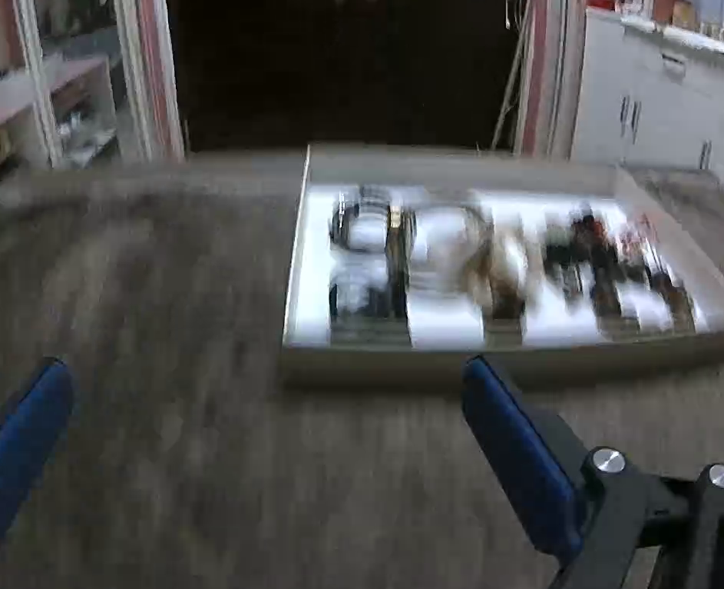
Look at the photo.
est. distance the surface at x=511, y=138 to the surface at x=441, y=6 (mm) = 649
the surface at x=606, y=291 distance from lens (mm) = 301
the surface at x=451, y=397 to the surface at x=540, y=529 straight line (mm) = 168
